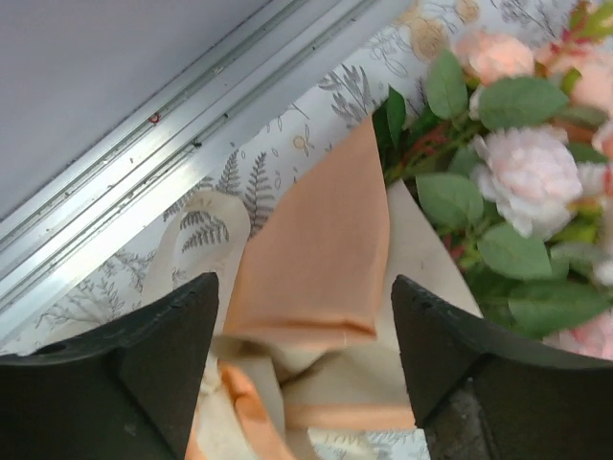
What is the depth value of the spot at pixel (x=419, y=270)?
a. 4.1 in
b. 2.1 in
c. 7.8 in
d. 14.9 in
c
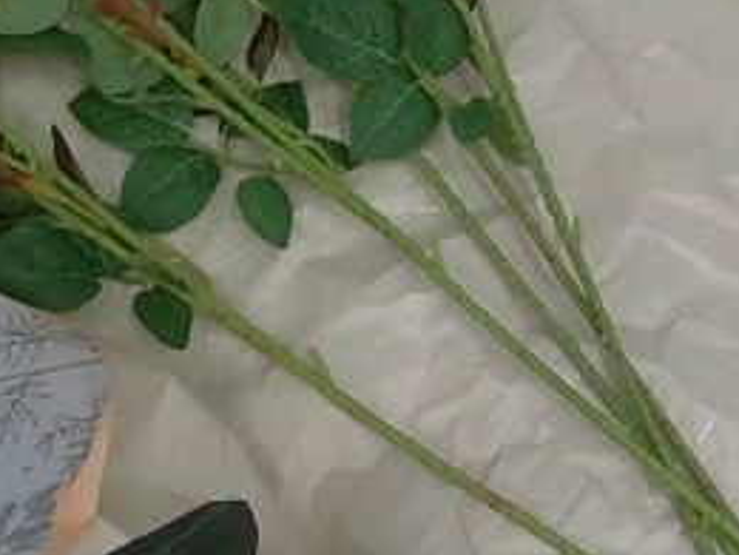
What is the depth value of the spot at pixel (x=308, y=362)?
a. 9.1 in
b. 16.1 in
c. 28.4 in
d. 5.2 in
b
